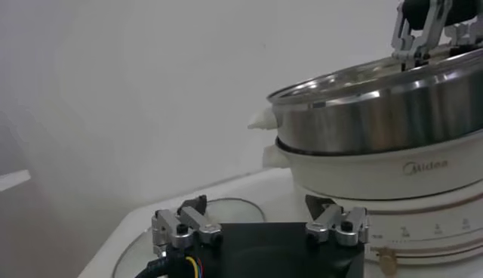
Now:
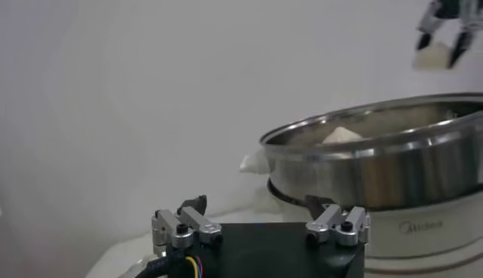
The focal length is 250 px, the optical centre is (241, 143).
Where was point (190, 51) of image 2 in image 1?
[195, 16]
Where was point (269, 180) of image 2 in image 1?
[277, 137]
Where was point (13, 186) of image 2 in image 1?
[38, 157]
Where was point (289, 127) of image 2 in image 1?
[296, 87]
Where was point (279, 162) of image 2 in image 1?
[286, 114]
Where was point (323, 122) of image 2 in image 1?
[332, 80]
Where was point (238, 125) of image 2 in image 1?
[247, 90]
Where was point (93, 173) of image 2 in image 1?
[109, 143]
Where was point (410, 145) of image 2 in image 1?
[416, 84]
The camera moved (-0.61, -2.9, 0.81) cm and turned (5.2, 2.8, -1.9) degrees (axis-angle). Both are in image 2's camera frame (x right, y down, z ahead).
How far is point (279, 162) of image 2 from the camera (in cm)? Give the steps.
Same point in image 1: (286, 114)
Lens distortion: small
Without the rotation = (286, 114) rotated by (-5.2, -2.8, 1.9) degrees = (274, 138)
Parallax in y = 138 - 162 = -24 px
Pixels from centre = 138 - 143 = -5 px
Depth = (focal length · move down - pixels from centre · move ahead) / parallax = (250 · (-2.9) - (-5) · 0.81) / (-24) = (-725 - (-4.05)) / (-24) = -720.95 / (-24) = 30.0 cm
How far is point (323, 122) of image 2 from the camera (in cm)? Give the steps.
Same point in image 1: (332, 80)
Lens distortion: small
Without the rotation = (332, 80) rotated by (-5.2, -2.8, 1.9) degrees = (319, 107)
Parallax in y = 107 - 122 = -15 px
Pixels from centre = 107 - 143 = -36 px
Depth = (focal length · move down - pixels from centre · move ahead) / parallax = (250 · (-2.9) - (-36) · 0.81) / (-15) = (-725 - (-29.16)) / (-15) = -695.84 / (-15) = 46.4 cm
